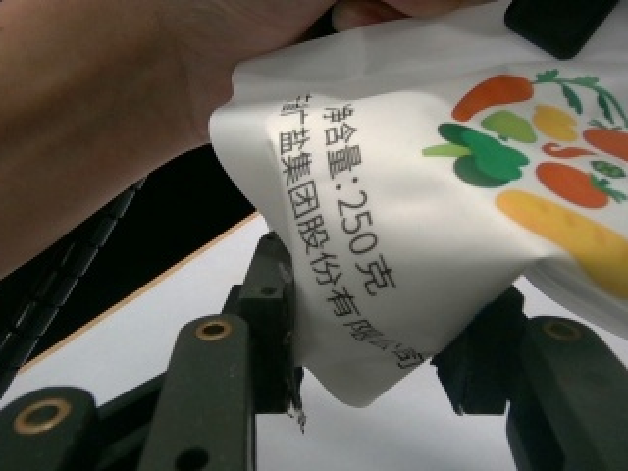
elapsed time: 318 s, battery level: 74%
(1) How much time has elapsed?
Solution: 318 seconds have elapsed.
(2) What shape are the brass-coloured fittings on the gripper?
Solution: Round
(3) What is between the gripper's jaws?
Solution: A corner of the white bag
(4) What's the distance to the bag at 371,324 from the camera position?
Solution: Approx. 8 centimeters
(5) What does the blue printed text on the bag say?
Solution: The text is black, not blue; it includes 净含量:250克
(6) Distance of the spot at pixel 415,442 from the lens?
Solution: Approx. 21 centimeters
